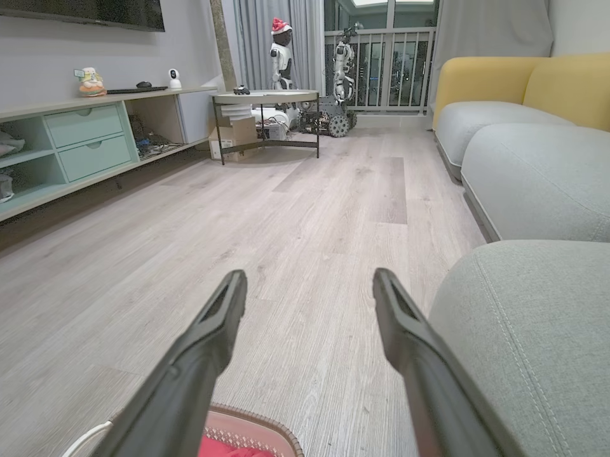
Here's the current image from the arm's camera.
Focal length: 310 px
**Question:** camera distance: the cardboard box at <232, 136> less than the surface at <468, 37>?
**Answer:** Yes

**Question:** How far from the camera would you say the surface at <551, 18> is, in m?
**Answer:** 2.736 metres

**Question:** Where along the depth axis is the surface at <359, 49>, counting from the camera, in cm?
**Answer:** 372.6 centimetres

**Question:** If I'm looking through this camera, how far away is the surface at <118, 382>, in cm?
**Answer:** 70.1 centimetres

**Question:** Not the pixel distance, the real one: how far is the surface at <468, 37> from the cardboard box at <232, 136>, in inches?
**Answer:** 100.0 inches

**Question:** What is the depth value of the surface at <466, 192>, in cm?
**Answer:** 156.6 centimetres

